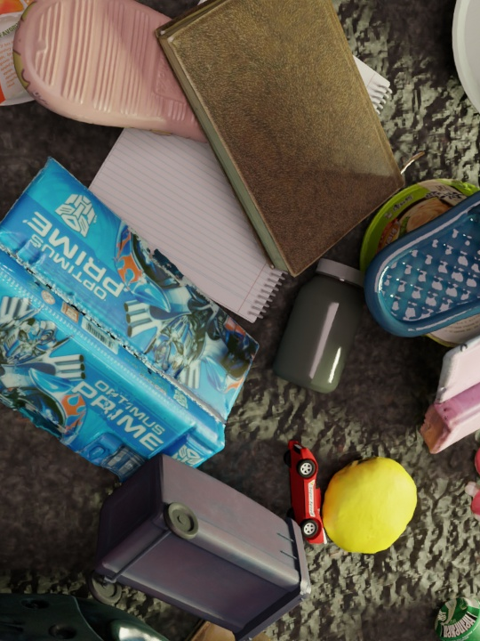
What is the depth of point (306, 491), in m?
0.717
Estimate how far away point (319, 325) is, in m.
0.675
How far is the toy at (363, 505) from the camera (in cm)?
75.1
